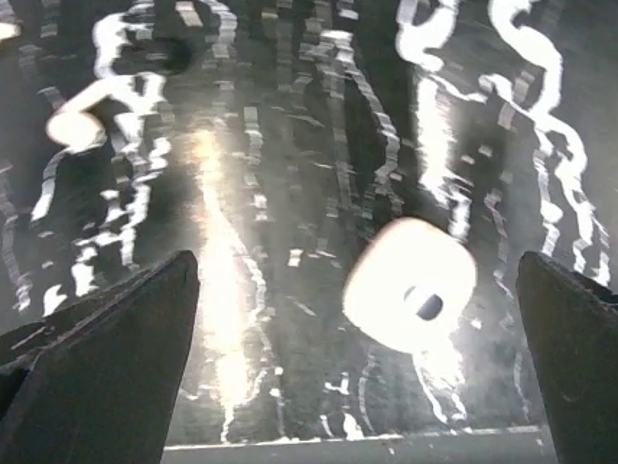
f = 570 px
> Report the depth value at point (x=472, y=463).
(A) 0.281 m (B) 0.142 m
(A)
> Measure the straight-line distance from point (x=51, y=145) to point (x=329, y=80).
(A) 0.234 m (B) 0.128 m (C) 0.426 m (D) 0.071 m
(B)
> For this image, determine the depth of point (x=319, y=162).
(A) 0.246 m (B) 0.373 m (C) 0.162 m
(A)
> Please report the distance between the lens and point (x=511, y=271).
(A) 0.114 m (B) 0.245 m
(B)
> Tell me how far into the scene point (x=329, y=80) sits, measured from the camera.
(A) 0.238 m (B) 0.424 m
(A)
> Please determine how far apart point (x=472, y=463) and point (x=319, y=162) are.
(A) 0.168 m (B) 0.326 m
(A)
